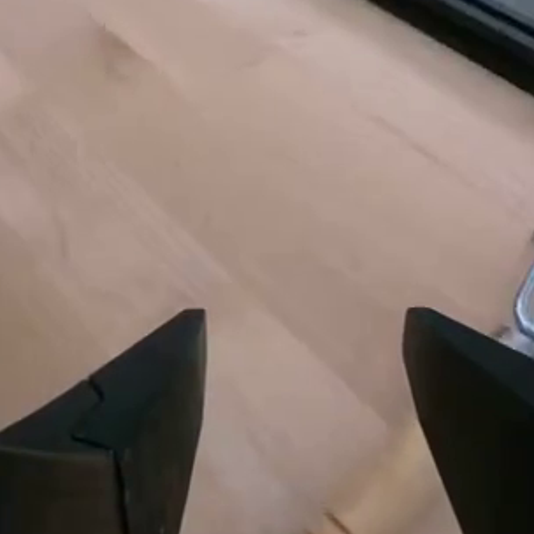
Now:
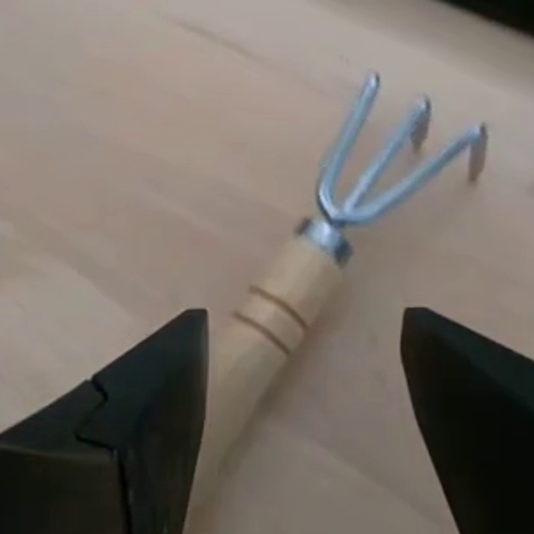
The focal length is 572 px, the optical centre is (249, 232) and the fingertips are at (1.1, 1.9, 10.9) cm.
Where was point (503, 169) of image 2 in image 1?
out of view
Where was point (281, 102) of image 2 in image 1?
[470, 212]
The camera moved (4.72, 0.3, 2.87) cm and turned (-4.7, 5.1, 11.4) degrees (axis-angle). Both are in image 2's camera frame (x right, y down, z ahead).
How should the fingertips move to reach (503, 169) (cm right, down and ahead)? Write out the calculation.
Same point in image 1: out of view, so can't triangulate
Depth by eye: about 17.1 cm
Right of the camera = (x - centre x) * depth / focal length = (503 - 249) * 17.1 / 572 = 7.6 cm
Down from the camera = (y - centre y) * depth / focal length = (169 - 232) * 17.1 / 572 = -1.9 cm
Offset = (right, down, depth) - fingertips = (7.6, -1.9, 17.1) - (1.1, 1.9, 10.9) = (6.5, -3.8, 6.2) cm
Would the fingertips close on that exact spot? no
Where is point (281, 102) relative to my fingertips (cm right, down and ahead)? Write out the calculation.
Same point in image 1: (470, 212)
Lens distortion: small
Corrected for the turn = (470, 212) rotated by (4.7, -5.1, -11.4) degrees = (403, 129)
Parallax in x = 403 - 281 = 122 px
Pixels from centre = 403 - 249 = 154 px
Depth = (focal length * move right - pixels from centre * move ahead) / parallax = (572 * 4.72 - 154 * 2.87) / 122 = (2699.84 - 441.98) / 122 = 2257.86 / 122 = 18.5 cm
Right of the camera = (x - centre x) * depth / focal length = (281 - 249) * 18.5 / 572 = 1.0 cm
Down from the camera = (y - centre y) * depth / focal length = (102 - 232) * 18.5 / 572 = -4.2 cm
Offset = (right, down, depth) - fingertips = (1.0, -4.2, 18.5) - (1.1, 1.9, 10.9) = (-0.1, -6.1, 7.6) cm
Would the fingertips close on that exact spot? no
